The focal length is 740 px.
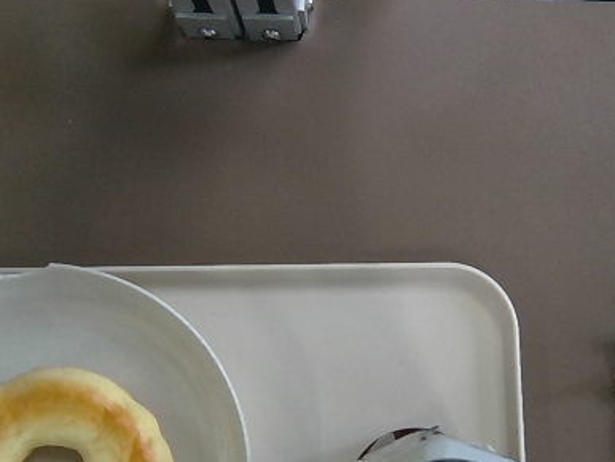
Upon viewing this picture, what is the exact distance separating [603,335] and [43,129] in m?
0.307

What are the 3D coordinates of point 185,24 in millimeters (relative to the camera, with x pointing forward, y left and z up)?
(394, 62, 106)

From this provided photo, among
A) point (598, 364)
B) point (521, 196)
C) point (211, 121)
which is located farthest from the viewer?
point (211, 121)

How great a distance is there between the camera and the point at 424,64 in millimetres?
394

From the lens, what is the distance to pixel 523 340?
357mm

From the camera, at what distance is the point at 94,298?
0.360 m

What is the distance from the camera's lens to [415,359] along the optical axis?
35.8cm

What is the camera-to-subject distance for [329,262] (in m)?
0.374

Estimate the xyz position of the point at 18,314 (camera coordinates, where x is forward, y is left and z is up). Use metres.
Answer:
(0.367, 0.137, -0.040)

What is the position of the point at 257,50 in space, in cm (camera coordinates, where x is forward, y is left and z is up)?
(40.5, 2.6, 9.6)

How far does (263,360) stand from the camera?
0.364 meters

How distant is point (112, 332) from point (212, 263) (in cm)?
5.8

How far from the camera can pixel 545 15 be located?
39.4 centimetres

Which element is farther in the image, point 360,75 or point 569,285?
point 360,75

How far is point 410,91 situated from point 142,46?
0.476 ft

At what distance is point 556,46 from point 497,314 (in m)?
0.149

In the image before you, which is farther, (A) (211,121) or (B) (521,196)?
(A) (211,121)

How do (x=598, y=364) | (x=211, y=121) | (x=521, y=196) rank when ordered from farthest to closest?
(x=211, y=121), (x=521, y=196), (x=598, y=364)

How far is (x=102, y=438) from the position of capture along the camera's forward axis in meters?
0.331

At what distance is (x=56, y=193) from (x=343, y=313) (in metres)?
0.161

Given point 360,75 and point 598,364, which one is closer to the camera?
point 598,364

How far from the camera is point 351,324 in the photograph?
0.365m

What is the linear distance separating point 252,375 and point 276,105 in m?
0.141
